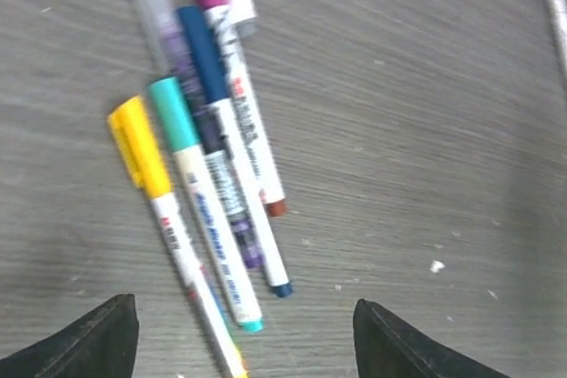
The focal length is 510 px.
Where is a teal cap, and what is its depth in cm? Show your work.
Location: (166, 93)
Edges: (162, 80), (186, 147)
Size in pixels = sqrt((186 - 162)^2 + (147 - 80)^2) = 71 px
Real size: about 2.9 cm
Depth = focal length * real size / size in pixels = 510 * 2.9 / 71 = 20.8 cm
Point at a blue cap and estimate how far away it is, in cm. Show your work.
Location: (192, 19)
Edges: (189, 6), (220, 99)
Size in pixels = sqrt((220 - 189)^2 + (99 - 6)^2) = 98 px
Real size: about 4.1 cm
Depth = focal length * real size / size in pixels = 510 * 4.1 / 98 = 21.3 cm
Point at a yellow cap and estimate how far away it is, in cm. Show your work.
Location: (129, 125)
Edges: (122, 103), (155, 197)
Size in pixels = sqrt((155 - 122)^2 + (197 - 103)^2) = 100 px
Real size: about 4.0 cm
Depth = focal length * real size / size in pixels = 510 * 4.0 / 100 = 20.4 cm
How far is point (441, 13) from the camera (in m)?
0.32
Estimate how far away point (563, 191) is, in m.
0.40
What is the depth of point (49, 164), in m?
0.20
